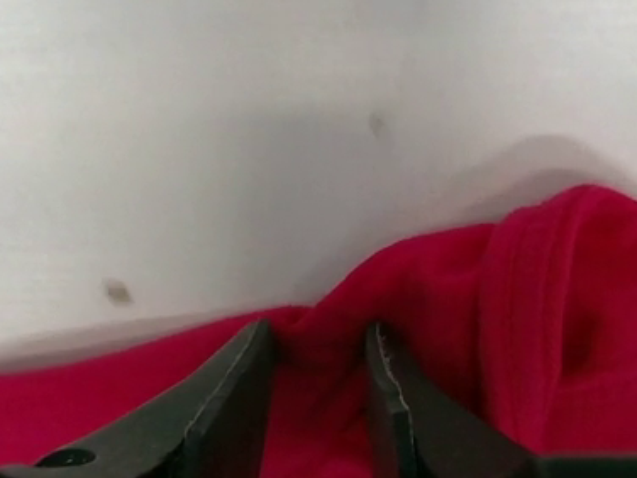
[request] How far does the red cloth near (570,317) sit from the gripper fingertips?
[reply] Roughly 5.4 cm.
